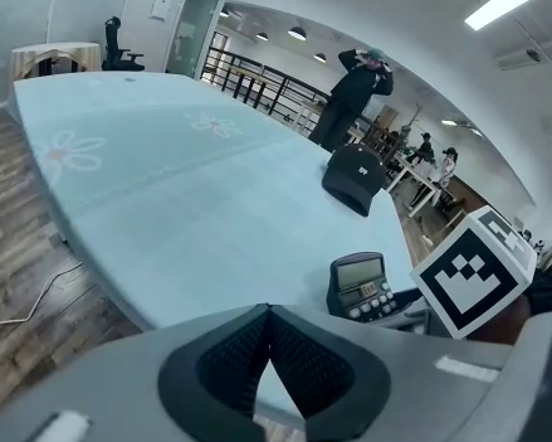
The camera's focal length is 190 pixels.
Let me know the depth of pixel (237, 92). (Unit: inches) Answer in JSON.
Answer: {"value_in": 114.9}
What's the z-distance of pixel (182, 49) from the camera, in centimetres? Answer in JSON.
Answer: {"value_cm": 314.4}
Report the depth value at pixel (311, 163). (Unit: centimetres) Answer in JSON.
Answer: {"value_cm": 54.6}
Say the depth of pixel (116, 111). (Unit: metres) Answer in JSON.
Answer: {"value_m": 0.305}
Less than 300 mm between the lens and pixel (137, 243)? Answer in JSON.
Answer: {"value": true}
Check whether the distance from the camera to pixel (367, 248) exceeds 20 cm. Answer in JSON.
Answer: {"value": true}
